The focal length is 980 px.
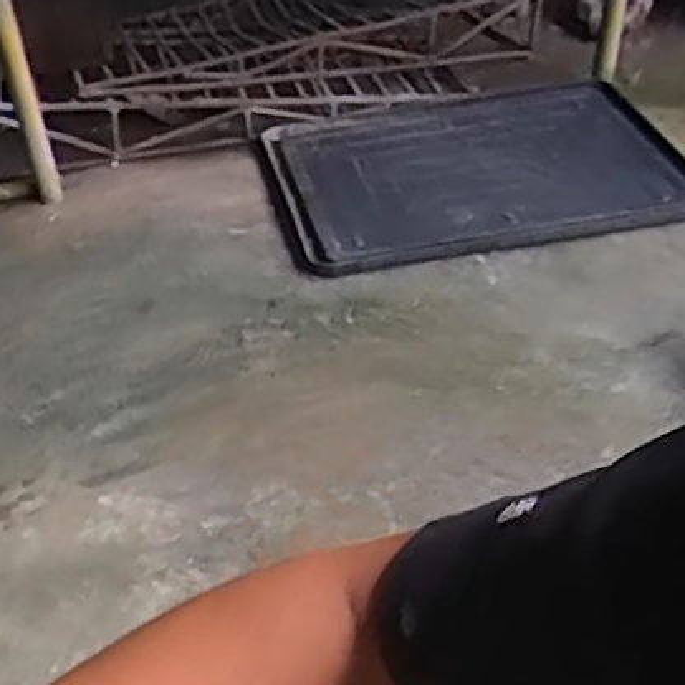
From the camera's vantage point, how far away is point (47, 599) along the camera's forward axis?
44.73 inches

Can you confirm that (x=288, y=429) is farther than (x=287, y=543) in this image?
Yes

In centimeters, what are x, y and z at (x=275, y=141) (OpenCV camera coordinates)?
(-13.1, -39.0, 192.8)

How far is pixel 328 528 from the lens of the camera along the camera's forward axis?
1.204 metres

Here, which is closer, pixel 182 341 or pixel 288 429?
pixel 288 429

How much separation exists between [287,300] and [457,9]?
987 mm

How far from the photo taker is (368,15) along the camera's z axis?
7.073 ft

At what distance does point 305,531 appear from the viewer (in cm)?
120.3

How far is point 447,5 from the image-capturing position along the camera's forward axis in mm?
2219

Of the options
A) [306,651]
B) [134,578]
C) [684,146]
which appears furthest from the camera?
[684,146]

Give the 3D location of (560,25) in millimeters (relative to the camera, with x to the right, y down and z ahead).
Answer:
(505, -737, 2365)

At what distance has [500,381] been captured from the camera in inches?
55.42

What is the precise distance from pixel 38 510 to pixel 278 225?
0.720m

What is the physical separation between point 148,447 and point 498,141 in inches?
38.98

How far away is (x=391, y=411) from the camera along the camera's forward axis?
1.345 meters

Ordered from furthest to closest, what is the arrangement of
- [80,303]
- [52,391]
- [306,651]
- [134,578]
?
1. [80,303]
2. [52,391]
3. [134,578]
4. [306,651]

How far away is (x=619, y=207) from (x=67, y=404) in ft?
3.244

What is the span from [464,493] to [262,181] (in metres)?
0.855

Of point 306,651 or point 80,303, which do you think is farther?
point 80,303

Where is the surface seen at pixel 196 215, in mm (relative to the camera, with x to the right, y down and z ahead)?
(-264, -228, 1772)

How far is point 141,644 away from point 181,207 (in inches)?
59.49

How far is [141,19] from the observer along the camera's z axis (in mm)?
2084

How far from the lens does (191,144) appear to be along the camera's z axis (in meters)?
1.945
